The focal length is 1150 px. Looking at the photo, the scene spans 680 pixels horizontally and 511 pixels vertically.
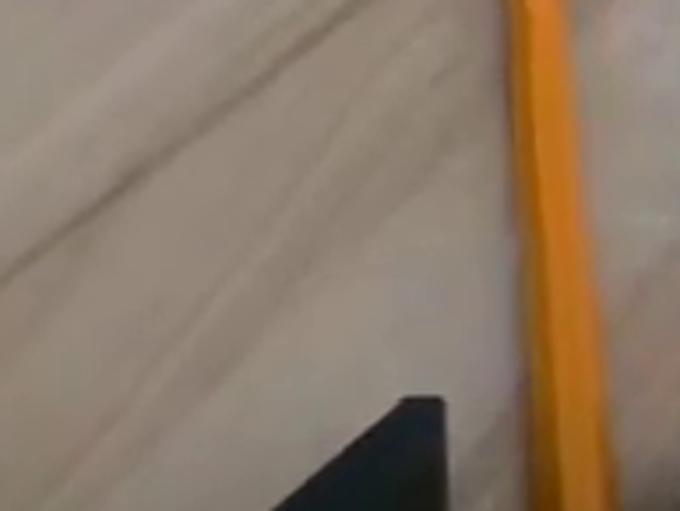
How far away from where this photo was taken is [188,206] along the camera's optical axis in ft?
0.373

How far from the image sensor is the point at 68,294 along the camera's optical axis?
0.108 metres

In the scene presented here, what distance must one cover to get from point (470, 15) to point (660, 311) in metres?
0.040

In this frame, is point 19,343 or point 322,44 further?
point 322,44

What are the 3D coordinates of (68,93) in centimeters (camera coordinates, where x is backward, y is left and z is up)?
(-12.0, 2.8, 1.7)

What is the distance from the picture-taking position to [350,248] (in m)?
0.114

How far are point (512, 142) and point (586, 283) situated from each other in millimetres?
17

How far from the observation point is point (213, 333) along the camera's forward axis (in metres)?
0.107

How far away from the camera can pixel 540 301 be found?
11.5 centimetres

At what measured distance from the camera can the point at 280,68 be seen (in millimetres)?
123

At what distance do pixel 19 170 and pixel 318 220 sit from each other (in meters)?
0.030

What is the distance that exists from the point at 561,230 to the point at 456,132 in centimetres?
1.5

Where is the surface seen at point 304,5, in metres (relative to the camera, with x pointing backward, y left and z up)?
(-0.128, 0.004, 0.028)

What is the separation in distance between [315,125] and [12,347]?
37 mm

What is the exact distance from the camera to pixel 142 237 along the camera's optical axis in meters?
0.112

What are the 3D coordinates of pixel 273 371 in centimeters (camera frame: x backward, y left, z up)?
(-10.6, 0.6, -1.1)

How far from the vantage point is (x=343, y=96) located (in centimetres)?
12.2

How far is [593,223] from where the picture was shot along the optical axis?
12.2 centimetres
